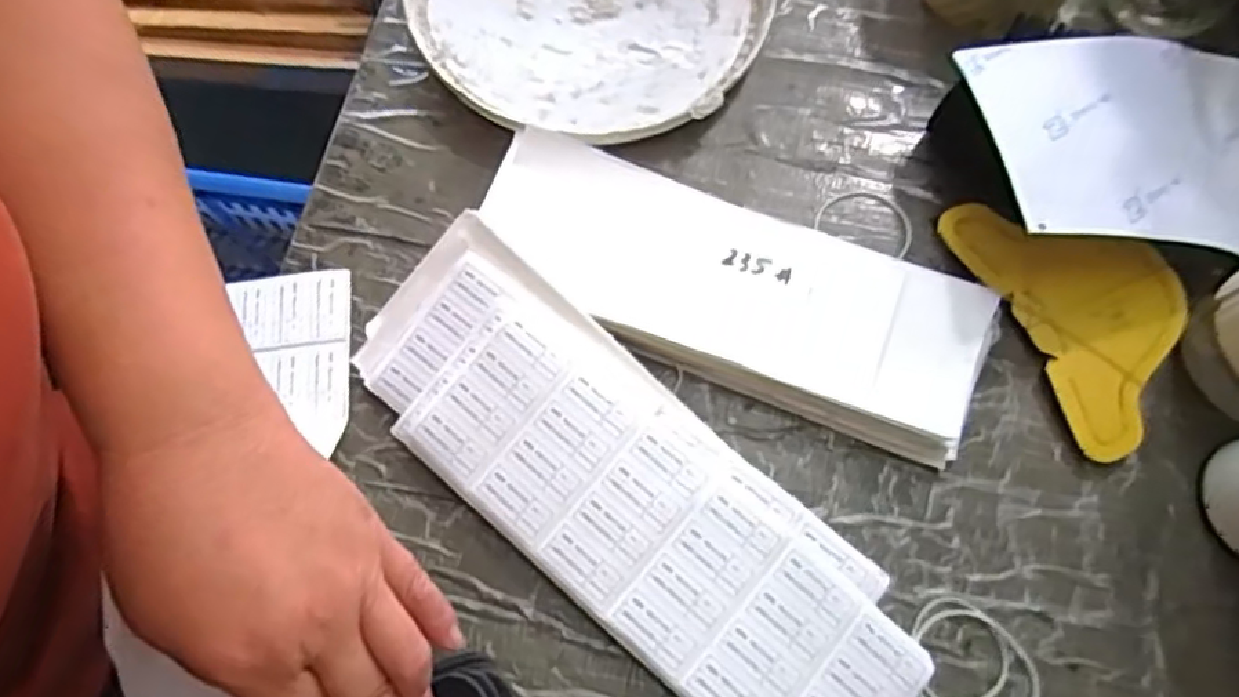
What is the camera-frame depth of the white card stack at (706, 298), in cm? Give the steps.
Opposite edges: (478, 207), (974, 383)
Actual span across the line of sight ≈ 26.9 cm
Span in the image = √((974 − 478)² + (383 − 207)²) = 526 px
Focal length ≈ 850 px
Depth = focal length × actual span / span in the image = 850 × 26.9 / 526 = 43.5 cm
